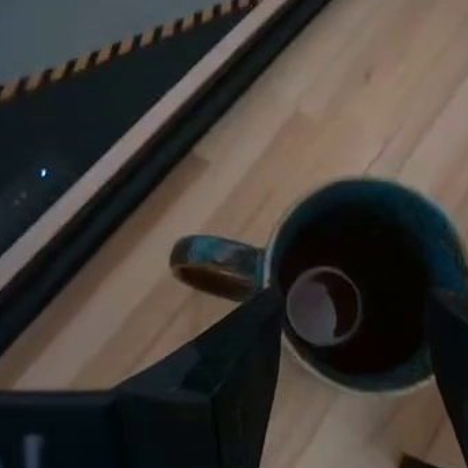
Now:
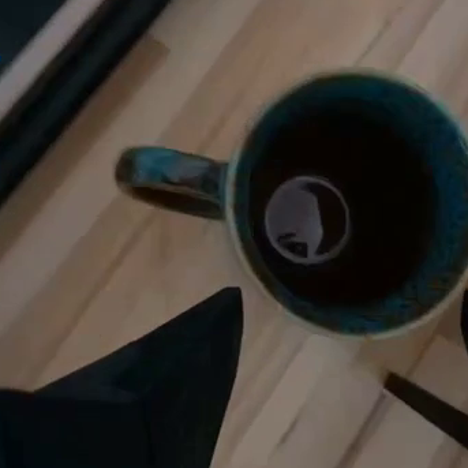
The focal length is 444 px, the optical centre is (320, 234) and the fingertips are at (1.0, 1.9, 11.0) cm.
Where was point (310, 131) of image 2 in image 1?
[327, 226]
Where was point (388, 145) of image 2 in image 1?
[391, 236]
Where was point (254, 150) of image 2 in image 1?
[284, 239]
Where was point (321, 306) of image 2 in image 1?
[341, 372]
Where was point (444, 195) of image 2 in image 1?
[440, 276]
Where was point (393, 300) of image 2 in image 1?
[402, 367]
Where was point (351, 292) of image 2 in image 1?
[364, 366]
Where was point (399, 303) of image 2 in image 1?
[407, 368]
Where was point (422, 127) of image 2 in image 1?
[417, 220]
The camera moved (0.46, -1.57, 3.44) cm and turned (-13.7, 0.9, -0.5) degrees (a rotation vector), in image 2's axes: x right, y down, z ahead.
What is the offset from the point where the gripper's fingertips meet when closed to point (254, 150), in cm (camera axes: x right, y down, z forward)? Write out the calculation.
In image 1: (284, 239)
Lens distortion: small
Without the rotation = (284, 239) rotated by (13.7, -0.9, 0.5) degrees = (276, 131)
Parallax in x = 276 - 254 = 22 px
Pixels from centre = 276 - 320 = -44 px
Depth = (focal length * move right - pixels from centre * move ahead) / parallax = (444 * 0.46 - (-44) * 3.44) / 22 = (204.24 - (-151.36)) / 22 = 355.6 / 22 = 16.2 cm
Right of the camera = (x - centre x) * depth / focal length = (254 - 320) * 16.2 / 444 = -2.4 cm
Down from the camera = (y - centre y) * depth / focal length = (150 - 234) * 16.2 / 444 = -3.1 cm
From the fingertips = (right, down, depth) - fingertips = (-2.4, -3.1, 16.2) - (1.0, 1.9, 11.0) = (-3.4, -5.0, 5.2) cm
Between the fingers? no
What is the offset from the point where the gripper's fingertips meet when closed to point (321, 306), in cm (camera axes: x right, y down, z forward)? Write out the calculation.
In image 1: (341, 372)
Lens distortion: small
Without the rotation = (341, 372) rotated by (13.7, -0.9, 0.5) degrees = (333, 262)
Parallax in y = 262 - 306 = -44 px
Pixels from centre = 262 - 234 = 28 px
Depth = (focal length * move down - pixels from centre * move ahead) / parallax = (444 * (-1.57) - 28 * 3.44) / (-44) = (-697.08 - 96.32) / (-44) = -793.4 / (-44) = 18.0 cm
Right of the camera = (x - centre x) * depth / focal length = (321 - 320) * 18.0 / 444 = 0.0 cm
Down from the camera = (y - centre y) * depth / focal length = (306 - 234) * 18.0 / 444 = 2.9 cm
From the fingertips = (right, down, depth) - fingertips = (0.0, 2.9, 18.0) - (1.0, 1.9, 11.0) = (-1.0, 1.0, 7.0) cm
Between the fingers? no
